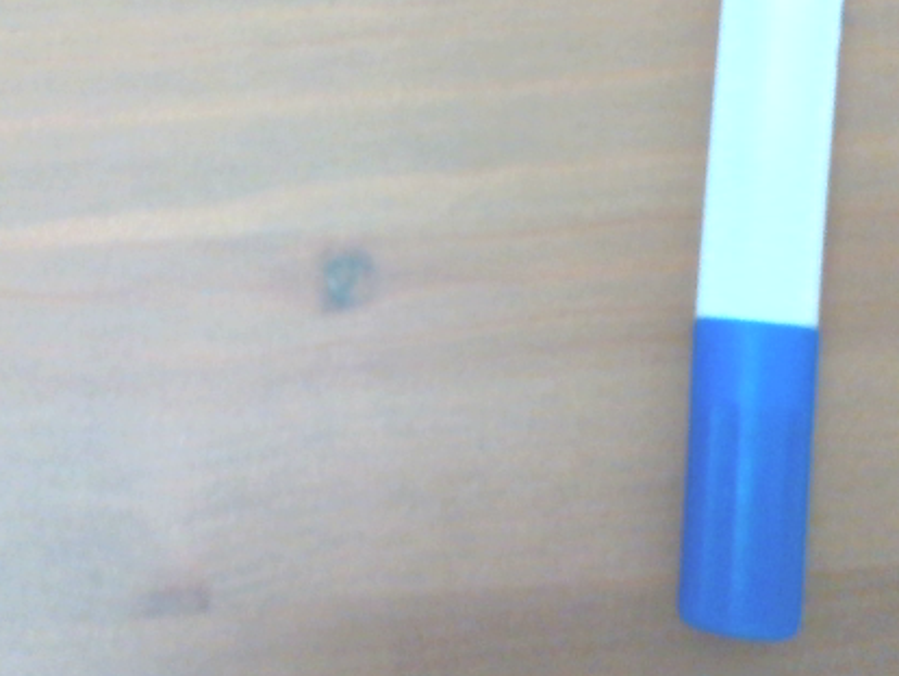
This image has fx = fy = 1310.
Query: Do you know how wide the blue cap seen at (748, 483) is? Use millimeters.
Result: 15 millimeters
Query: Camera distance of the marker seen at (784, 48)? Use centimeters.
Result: It's roughly 16.6 centimeters from the lens.
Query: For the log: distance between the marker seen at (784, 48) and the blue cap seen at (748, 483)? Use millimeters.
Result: They're about 54 millimeters apart.
